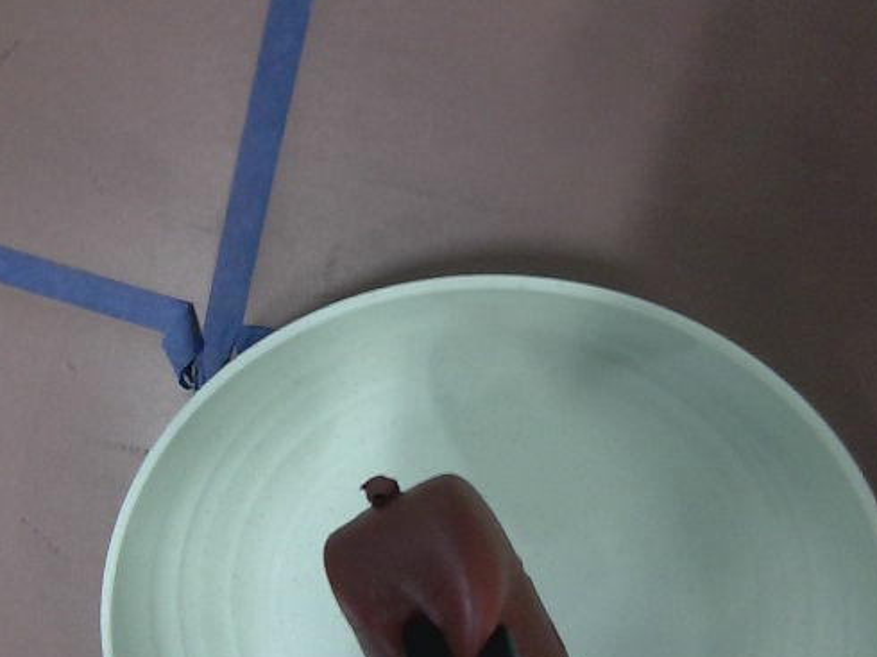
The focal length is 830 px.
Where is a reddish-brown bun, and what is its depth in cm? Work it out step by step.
Pixel: (432, 580)
Edge pixels: (361, 647), (525, 572)
Span in the image = √((525 - 361)² + (647 - 572)²) = 180 px
Actual span ≈ 3.5 cm
Depth = focal length × actual span / span in the image = 830 × 3.5 / 180 = 16.1 cm
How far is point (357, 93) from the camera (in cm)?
20.2
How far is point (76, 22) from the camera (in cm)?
20.5
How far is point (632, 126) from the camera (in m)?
0.197
